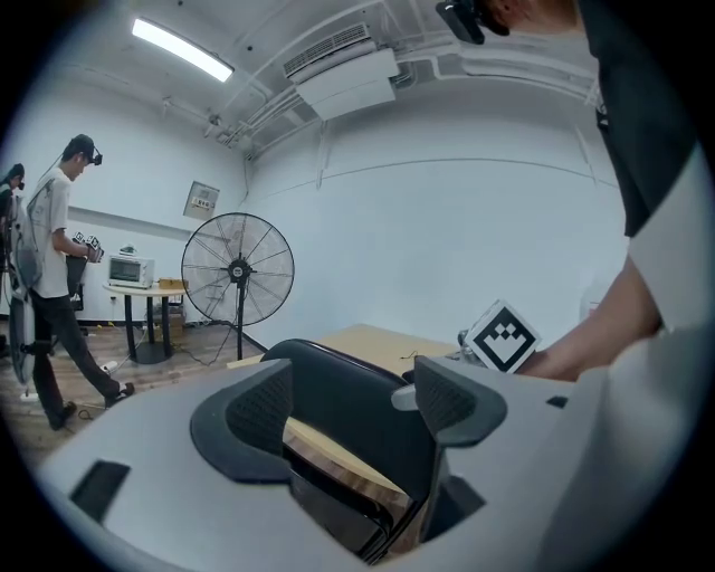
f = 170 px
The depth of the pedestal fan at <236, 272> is 0.98m.
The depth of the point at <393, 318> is 1.28m.
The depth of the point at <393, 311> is 1.29m.
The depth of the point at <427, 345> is 0.96m.
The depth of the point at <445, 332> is 1.10m.
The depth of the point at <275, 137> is 2.17m.
